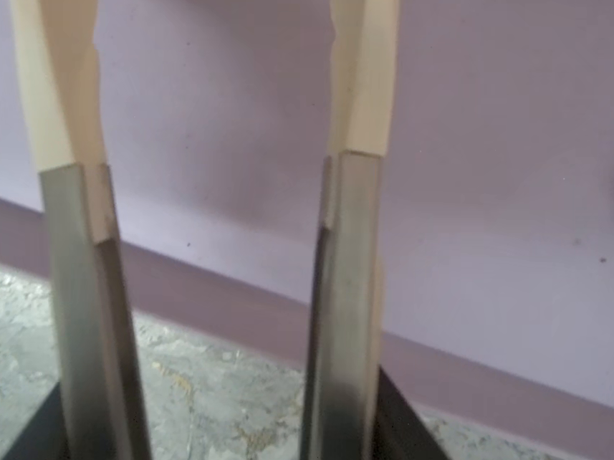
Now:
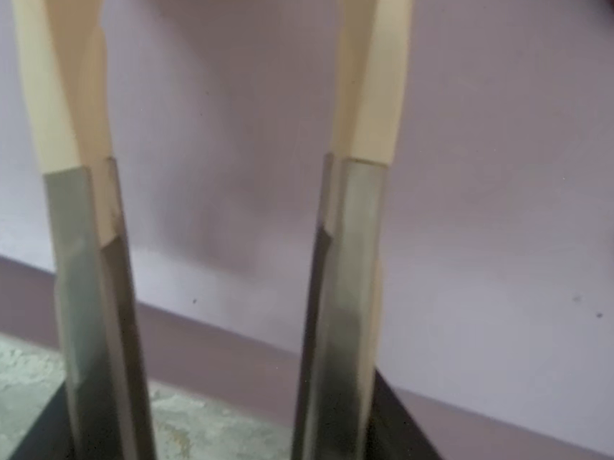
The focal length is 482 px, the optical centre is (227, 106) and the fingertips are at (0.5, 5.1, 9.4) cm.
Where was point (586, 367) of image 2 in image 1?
[595, 317]
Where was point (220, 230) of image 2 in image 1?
[219, 179]
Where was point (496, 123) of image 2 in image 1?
[474, 63]
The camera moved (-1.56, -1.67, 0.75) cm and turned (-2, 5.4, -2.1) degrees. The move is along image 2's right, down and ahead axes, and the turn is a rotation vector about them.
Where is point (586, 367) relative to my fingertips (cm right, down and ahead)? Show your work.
Same point in image 1: (595, 317)
Lens distortion: small
With the camera's turn undone = (595, 317) rotated by (2, -5.4, 2.1) degrees = (516, 296)
Disparity in y = 296 - 367 = -71 px
Pixels from centre = 296 - 106 = 190 px
Depth = (focal length · move down - pixels from centre · move ahead) / disparity = (482 · (-1.67) - 190 · 0.75) / (-71) = (-804.94 - 142.5) / (-71) = -947.44 / (-71) = 13.3 cm
Right of the camera ≈ 10.0 cm
Down from the camera ≈ 6.8 cm
Offset = (right, down, depth) - fingertips = (10.0, 6.8, 13.3) - (0.5, 5.1, 9.4) = (9.5, 1.7, 3.9) cm
Between the fingers? no
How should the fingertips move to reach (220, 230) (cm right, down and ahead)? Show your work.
Same point in image 1: (219, 179)
Lens distortion: small
With the camera's turn undone = (219, 179) rotated by (2, -5.4, 2.1) degrees = (171, 161)
Disparity in y = 161 - 230 = -69 px
Pixels from centre = 161 - 106 = 55 px
Depth = (focal length · move down - pixels from centre · move ahead) / disparity = (482 · (-1.67) - 55 · 0.75) / (-69) = (-804.94 - 41.25) / (-69) = -846.19 / (-69) = 12.3 cm
Right of the camera ≈ -0.2 cm
Down from the camera ≈ 2.9 cm
Offset = (right, down, depth) - fingertips = (-0.2, 2.9, 12.3) - (0.5, 5.1, 9.4) = (-0.7, -2.2, 2.9) cm
Between the fingers? no
